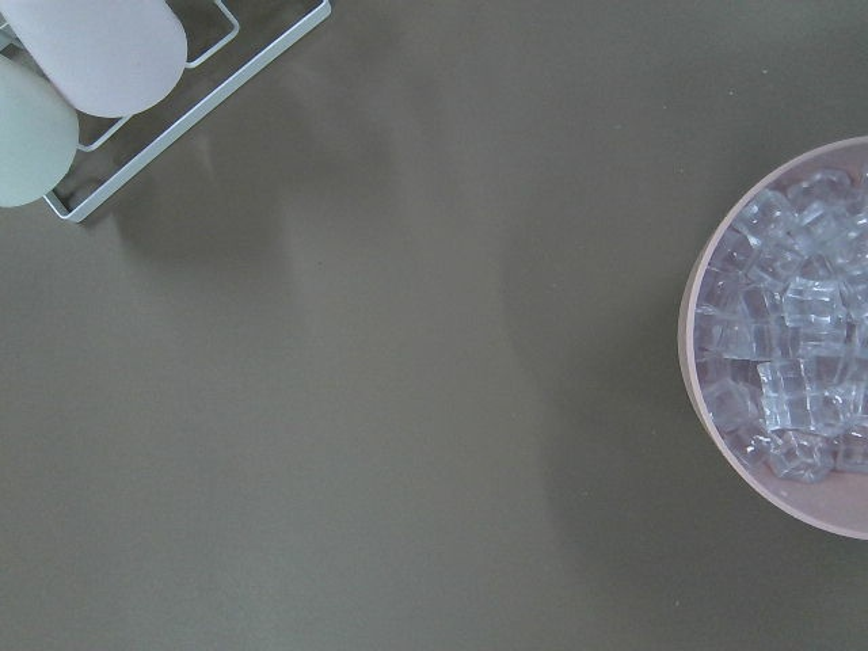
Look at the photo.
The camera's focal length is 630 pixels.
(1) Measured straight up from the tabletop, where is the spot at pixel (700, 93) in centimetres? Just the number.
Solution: 0.0
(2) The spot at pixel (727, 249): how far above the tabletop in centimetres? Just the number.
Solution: 7.2
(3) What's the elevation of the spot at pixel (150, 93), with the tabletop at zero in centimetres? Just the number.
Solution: 8.7
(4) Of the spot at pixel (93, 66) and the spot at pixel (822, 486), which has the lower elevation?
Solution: spot at pixel (822, 486)
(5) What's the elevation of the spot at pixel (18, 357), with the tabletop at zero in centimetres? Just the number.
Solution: 0.0
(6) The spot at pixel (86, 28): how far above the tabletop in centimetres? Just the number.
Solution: 14.0
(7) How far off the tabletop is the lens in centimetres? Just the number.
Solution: 41.6
